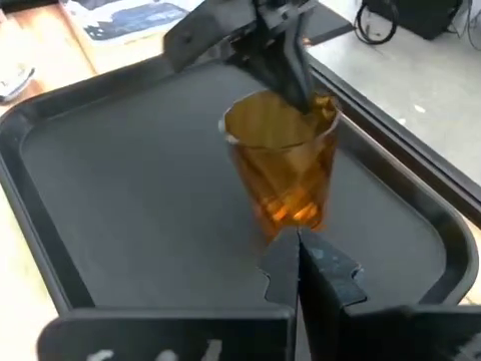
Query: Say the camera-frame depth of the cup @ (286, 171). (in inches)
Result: 9.9 inches
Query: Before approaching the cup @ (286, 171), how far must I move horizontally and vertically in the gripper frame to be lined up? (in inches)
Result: 0.1 inches to the right, 1.0 inches down
